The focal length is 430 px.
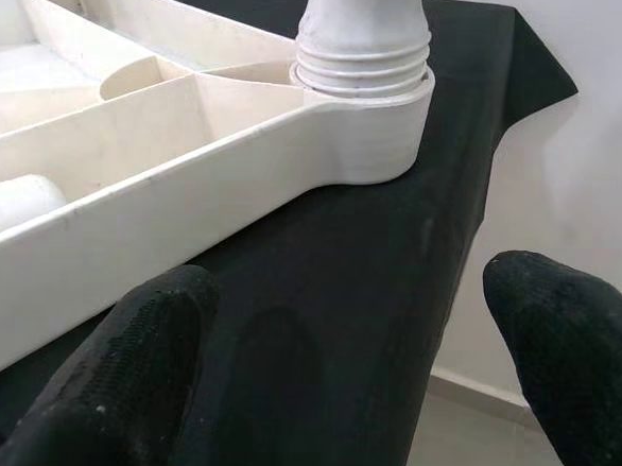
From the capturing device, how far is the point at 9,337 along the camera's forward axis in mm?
118

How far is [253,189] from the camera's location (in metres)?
0.157

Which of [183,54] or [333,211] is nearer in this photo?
[333,211]

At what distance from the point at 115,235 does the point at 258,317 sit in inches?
1.92

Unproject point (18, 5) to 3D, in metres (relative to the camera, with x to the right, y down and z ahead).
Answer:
(-0.202, -0.157, 0.302)

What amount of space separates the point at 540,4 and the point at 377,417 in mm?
422

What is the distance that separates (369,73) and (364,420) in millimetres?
115

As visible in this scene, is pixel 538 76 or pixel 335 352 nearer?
pixel 335 352

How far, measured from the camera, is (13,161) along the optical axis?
155mm

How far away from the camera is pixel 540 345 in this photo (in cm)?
7.8

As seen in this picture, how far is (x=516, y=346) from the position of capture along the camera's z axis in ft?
0.283

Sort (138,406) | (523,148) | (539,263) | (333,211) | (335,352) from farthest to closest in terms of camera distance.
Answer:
(523,148), (333,211), (335,352), (539,263), (138,406)

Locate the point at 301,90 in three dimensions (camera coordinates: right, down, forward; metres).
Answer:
(-0.003, -0.055, 0.166)

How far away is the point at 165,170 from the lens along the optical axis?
0.402ft

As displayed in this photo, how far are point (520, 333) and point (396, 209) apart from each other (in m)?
0.099

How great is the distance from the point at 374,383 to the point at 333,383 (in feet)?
0.038

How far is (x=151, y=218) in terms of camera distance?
0.129m

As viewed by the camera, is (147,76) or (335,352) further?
(147,76)

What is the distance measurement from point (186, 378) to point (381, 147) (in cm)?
12.3

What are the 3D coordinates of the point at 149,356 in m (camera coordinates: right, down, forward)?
(-0.026, 0.019, 0.069)

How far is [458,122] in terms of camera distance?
22.8 centimetres

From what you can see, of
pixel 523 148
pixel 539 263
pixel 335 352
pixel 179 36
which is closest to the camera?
pixel 539 263

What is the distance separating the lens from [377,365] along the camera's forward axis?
4.99 inches
